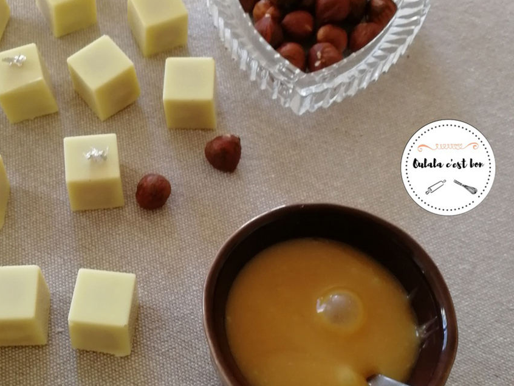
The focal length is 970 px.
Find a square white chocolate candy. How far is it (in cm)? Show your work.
Position in the image: (103, 312)
Edges: (102, 352), (105, 270)
Size in pixels = sqrt((105 - 102)**2 + (352 - 270)**2) = 82 px
True size ~ 3.1 cm
Distance = focal length * true size / size in pixels = 970 * 3.1 / 82 = 36.7 cm
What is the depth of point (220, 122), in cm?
42.6
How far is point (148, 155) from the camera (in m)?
0.419
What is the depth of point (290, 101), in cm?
42.2
